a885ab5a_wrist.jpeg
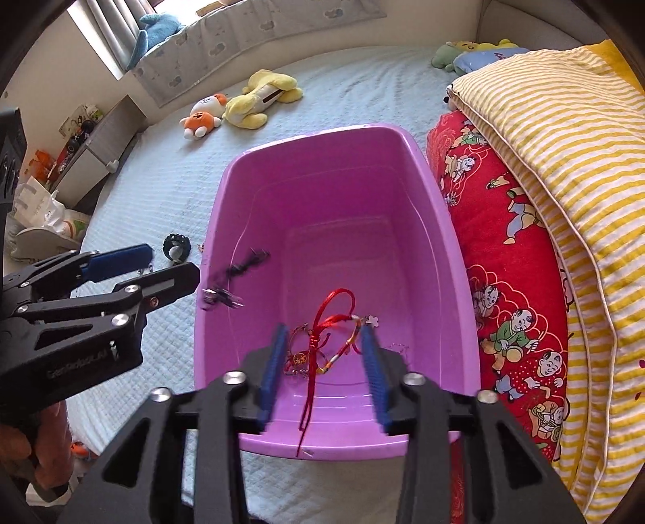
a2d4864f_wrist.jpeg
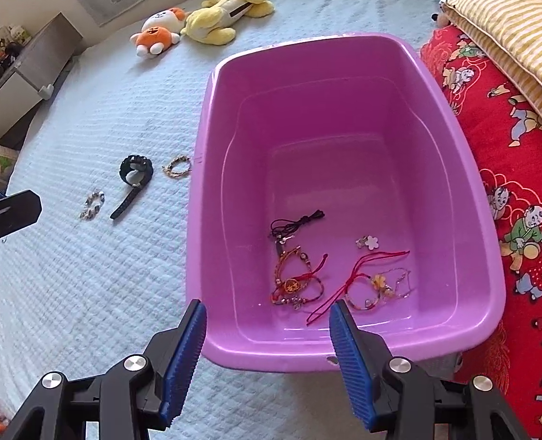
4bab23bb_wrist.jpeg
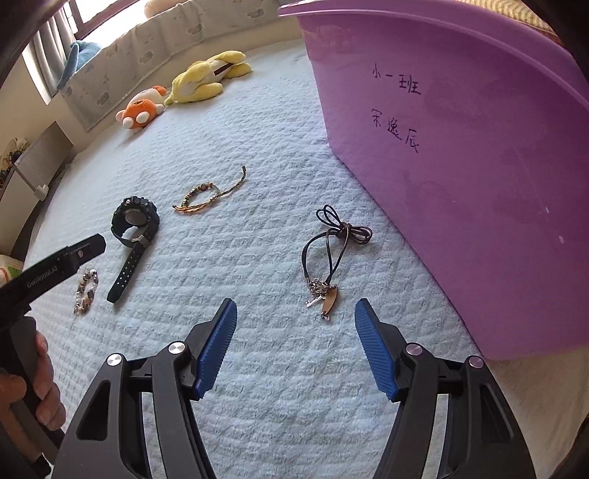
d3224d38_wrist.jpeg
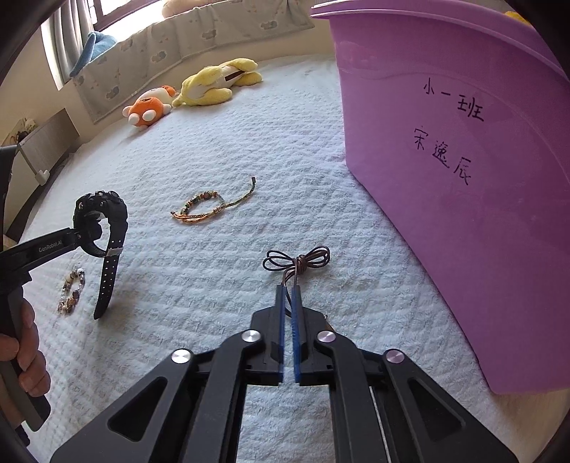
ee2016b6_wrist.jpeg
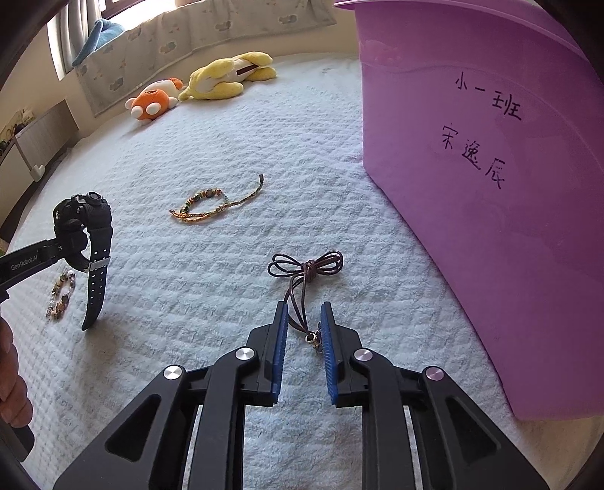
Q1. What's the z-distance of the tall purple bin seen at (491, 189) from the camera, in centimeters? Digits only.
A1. 8.1

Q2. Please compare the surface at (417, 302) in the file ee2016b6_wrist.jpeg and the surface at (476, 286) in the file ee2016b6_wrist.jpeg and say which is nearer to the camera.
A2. surface at (476, 286) in the file ee2016b6_wrist.jpeg

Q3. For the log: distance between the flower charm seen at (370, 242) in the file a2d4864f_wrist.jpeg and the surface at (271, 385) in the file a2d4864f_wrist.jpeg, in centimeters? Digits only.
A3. 23.4

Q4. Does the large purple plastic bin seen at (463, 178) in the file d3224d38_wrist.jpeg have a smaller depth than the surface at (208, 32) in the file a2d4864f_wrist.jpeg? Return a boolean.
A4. true

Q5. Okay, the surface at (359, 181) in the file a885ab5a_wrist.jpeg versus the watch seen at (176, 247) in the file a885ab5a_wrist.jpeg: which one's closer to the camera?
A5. surface at (359, 181) in the file a885ab5a_wrist.jpeg

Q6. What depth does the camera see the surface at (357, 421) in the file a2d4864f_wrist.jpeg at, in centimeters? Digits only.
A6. 29.3

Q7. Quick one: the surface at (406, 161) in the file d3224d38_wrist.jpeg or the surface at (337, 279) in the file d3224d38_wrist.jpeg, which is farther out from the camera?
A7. surface at (337, 279) in the file d3224d38_wrist.jpeg

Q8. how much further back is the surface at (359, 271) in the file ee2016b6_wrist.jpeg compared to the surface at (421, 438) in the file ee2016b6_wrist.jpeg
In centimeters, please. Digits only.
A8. 11.2

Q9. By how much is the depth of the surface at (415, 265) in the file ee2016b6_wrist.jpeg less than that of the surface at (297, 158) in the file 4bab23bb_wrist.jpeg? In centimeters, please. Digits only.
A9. 9.3

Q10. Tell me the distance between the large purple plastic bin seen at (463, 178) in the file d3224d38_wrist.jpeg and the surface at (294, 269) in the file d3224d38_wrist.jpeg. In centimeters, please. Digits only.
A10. 13.4

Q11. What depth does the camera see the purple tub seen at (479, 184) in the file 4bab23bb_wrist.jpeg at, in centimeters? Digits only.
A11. 7.4

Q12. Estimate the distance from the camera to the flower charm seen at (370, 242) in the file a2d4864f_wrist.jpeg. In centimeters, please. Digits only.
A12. 37.8

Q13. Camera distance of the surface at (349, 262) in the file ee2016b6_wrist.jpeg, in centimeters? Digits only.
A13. 16.7

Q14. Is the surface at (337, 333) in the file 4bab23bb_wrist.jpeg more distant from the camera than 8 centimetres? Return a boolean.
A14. true

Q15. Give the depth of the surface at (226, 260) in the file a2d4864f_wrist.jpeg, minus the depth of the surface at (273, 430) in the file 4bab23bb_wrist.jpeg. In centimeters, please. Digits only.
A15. 15.2

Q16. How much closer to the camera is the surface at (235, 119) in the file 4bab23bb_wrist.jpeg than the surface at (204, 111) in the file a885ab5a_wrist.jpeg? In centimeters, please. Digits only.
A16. 28.5

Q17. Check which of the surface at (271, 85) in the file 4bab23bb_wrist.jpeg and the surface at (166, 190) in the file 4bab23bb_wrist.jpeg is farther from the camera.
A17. surface at (271, 85) in the file 4bab23bb_wrist.jpeg

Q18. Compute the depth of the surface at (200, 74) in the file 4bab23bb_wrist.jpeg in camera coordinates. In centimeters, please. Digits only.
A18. 38.6

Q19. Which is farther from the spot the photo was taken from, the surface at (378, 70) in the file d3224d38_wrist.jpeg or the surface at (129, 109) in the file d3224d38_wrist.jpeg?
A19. surface at (129, 109) in the file d3224d38_wrist.jpeg

